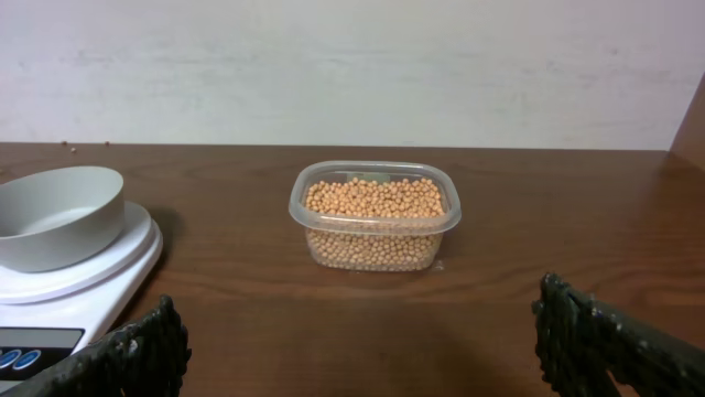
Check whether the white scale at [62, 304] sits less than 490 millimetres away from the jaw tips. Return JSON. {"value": true}
